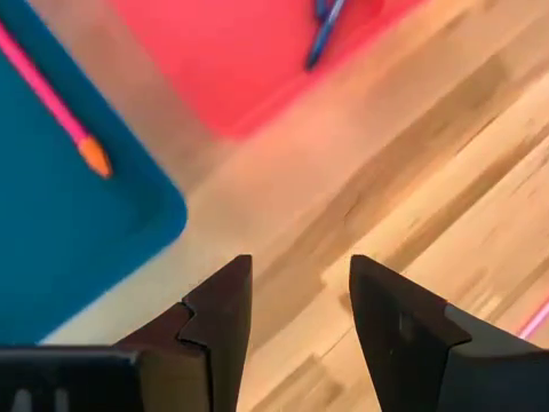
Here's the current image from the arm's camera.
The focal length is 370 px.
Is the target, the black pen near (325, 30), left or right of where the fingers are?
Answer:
right
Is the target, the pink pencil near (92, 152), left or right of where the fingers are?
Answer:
left
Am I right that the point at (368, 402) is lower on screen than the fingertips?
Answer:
yes
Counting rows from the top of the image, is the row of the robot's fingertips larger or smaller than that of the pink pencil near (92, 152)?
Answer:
larger
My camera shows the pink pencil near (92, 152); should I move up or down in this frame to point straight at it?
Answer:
up
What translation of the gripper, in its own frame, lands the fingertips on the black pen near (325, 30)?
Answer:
right: 1.0 inches / up: 3.3 inches / forward: 7.2 inches
